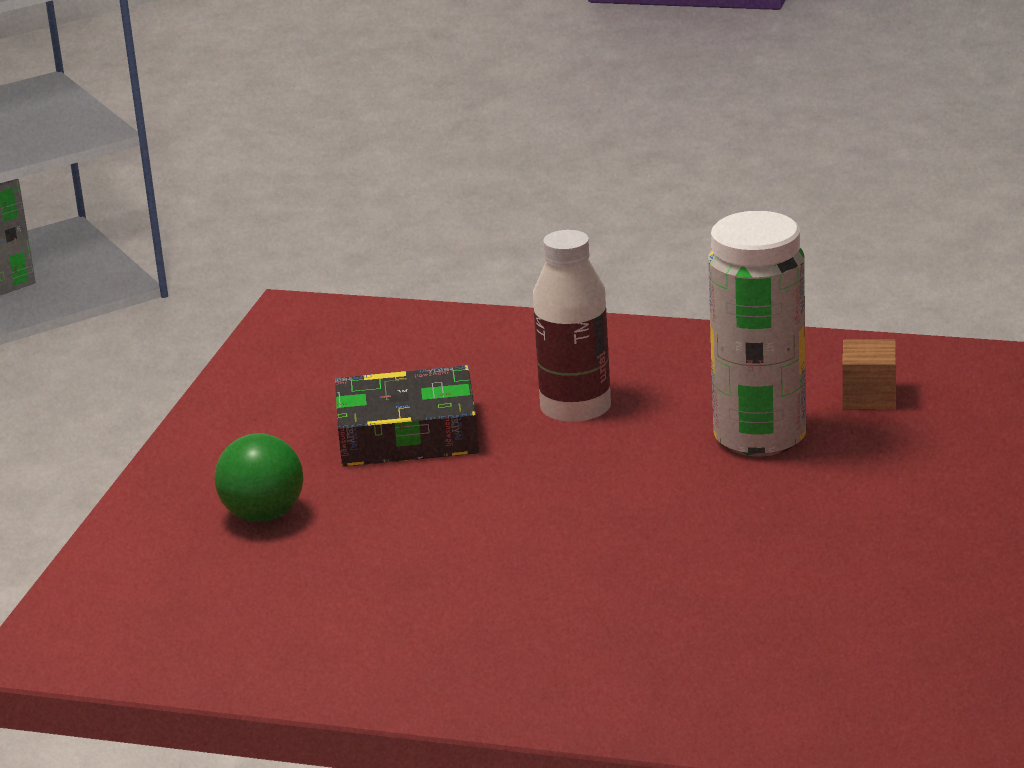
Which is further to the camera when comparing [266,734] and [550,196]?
[550,196]

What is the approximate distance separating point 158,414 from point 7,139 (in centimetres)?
47.6

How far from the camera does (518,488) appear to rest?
1733 mm

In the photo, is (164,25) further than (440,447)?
Yes

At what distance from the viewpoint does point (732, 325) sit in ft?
5.589

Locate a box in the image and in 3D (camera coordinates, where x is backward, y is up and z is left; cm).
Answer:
[406,416], at (-176.5, -2.2, 7.0)

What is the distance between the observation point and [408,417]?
5.785 ft

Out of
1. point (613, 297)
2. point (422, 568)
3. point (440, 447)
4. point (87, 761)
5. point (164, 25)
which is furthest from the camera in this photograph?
point (164, 25)

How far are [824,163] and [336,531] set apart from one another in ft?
7.608

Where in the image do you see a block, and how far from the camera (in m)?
[869,374], 1.782 m

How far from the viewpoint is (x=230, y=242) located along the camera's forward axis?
3795mm

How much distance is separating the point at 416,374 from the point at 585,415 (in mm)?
119

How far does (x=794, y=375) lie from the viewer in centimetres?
172.4

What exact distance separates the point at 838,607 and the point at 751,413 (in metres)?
0.186

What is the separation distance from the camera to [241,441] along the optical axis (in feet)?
5.566

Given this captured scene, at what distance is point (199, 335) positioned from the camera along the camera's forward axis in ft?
11.620

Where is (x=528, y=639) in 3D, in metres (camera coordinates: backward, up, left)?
(-1.577, -0.151, -0.010)

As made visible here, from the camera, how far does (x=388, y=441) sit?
1.766m

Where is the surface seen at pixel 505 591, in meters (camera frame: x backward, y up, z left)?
(-1.625, -0.126, 0.004)
